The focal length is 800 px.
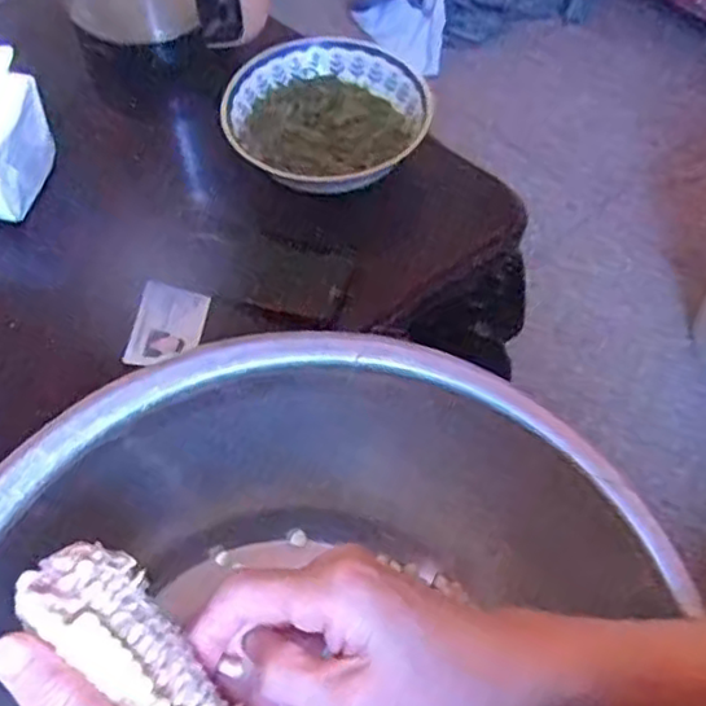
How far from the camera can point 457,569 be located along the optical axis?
467mm

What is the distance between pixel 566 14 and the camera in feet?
5.12

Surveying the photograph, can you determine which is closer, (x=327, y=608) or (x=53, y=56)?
(x=327, y=608)

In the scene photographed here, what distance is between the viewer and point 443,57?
1495mm

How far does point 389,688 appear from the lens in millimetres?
287

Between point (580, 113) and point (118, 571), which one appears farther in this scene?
point (580, 113)

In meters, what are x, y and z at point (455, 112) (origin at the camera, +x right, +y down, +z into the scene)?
(0.178, -0.407, 1.450)

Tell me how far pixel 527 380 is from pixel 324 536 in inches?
26.86

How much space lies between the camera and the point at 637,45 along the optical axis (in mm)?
1492

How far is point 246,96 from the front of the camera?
2.435 feet

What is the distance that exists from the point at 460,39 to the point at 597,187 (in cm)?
39.2

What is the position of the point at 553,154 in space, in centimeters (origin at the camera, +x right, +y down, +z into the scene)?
(34.2, -32.7, 141.0)

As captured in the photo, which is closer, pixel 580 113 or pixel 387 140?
pixel 387 140

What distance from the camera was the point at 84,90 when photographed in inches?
33.08

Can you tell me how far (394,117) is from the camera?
744mm

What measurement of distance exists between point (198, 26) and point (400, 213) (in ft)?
0.83

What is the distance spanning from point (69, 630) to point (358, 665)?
0.348ft

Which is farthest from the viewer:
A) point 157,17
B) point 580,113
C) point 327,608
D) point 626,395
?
point 580,113

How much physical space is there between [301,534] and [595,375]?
75.0cm

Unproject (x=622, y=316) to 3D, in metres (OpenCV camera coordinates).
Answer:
(0.394, -0.046, 1.179)

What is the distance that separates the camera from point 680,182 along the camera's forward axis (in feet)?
4.41

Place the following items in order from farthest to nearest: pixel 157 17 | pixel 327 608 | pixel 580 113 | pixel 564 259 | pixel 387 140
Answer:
1. pixel 580 113
2. pixel 564 259
3. pixel 157 17
4. pixel 387 140
5. pixel 327 608

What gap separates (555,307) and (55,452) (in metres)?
0.94
